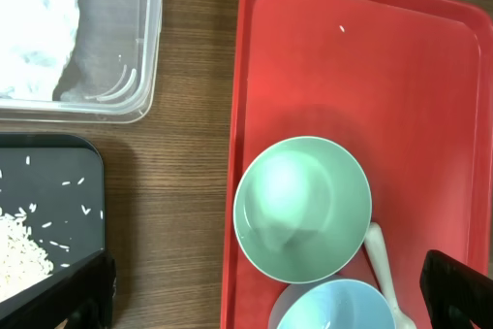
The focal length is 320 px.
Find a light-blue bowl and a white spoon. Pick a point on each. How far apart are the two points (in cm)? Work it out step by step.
Light-blue bowl: at (339, 303), depth ≈ 29.4 cm
White spoon: at (375, 243), depth ≈ 31.4 cm
Offset across the image ≈ 6.5 cm
Depth offset = 31.4 - 29.4 = 2.0 cm
Straight-line distance = √(offset across the image² + depth offset²) = √(6.5² + 2.0²) = 6.8 cm
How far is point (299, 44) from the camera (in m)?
0.30
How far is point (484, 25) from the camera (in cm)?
34.7
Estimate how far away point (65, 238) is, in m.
0.25
